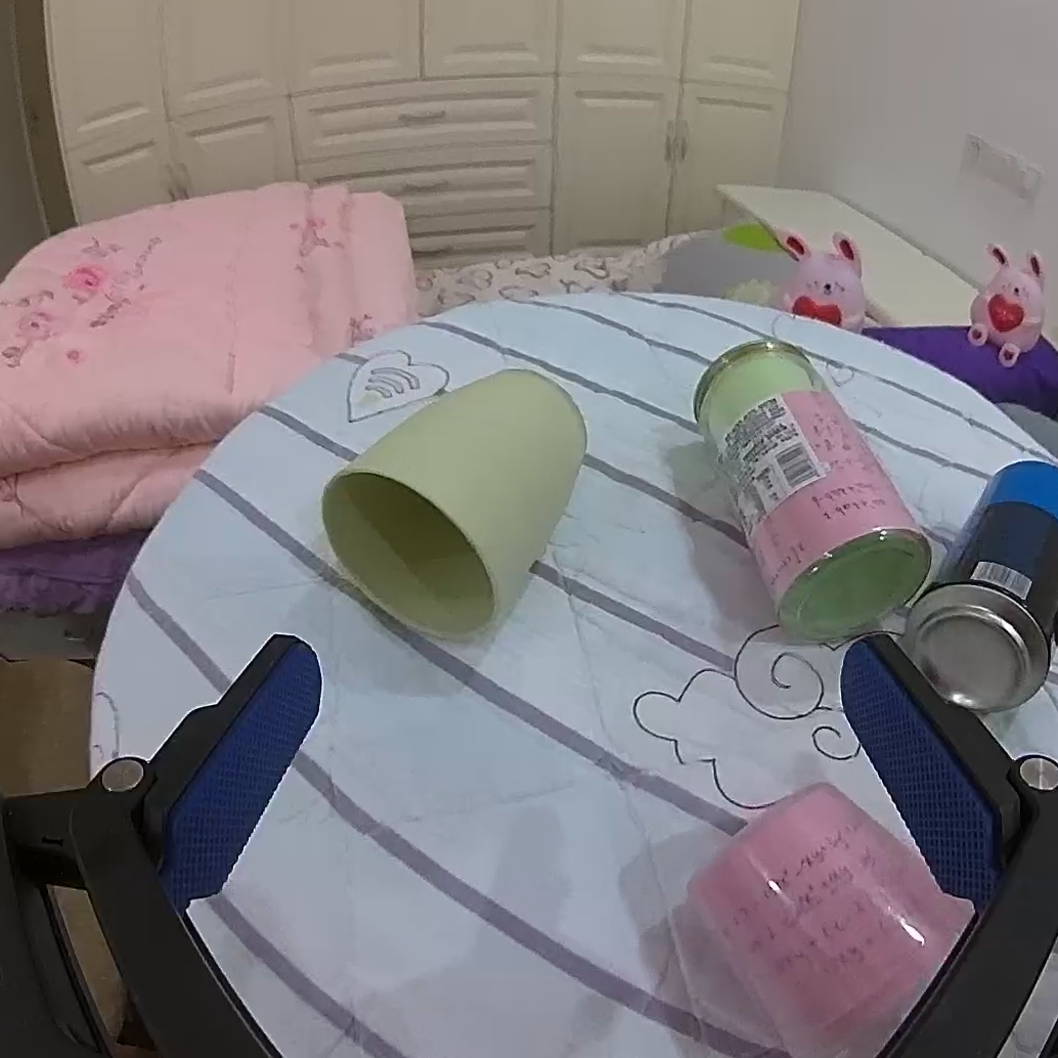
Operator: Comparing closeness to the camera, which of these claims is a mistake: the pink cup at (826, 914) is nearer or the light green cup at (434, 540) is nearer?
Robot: The light green cup is nearer.
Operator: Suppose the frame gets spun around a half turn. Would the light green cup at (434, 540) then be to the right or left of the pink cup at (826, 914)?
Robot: Right.
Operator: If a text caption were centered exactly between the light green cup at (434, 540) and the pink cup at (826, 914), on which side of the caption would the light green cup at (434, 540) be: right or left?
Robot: Left.
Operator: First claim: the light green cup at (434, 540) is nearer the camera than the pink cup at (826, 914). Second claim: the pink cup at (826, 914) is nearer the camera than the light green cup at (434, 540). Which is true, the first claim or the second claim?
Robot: The second claim.
